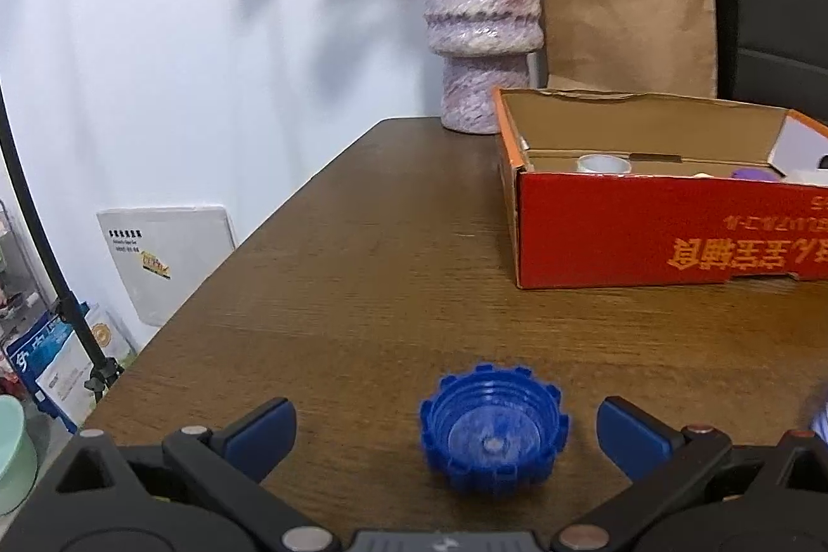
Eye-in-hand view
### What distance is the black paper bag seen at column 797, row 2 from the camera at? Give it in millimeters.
About 339 mm from the camera.

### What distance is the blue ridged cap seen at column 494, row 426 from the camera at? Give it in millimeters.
About 171 mm from the camera.

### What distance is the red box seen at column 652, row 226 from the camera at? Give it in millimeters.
About 232 mm from the camera.

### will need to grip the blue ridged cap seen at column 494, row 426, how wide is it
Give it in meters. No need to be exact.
roughly 0.05 m

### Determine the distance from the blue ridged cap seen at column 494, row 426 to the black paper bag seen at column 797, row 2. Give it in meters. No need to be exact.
Estimated: 0.54 m.

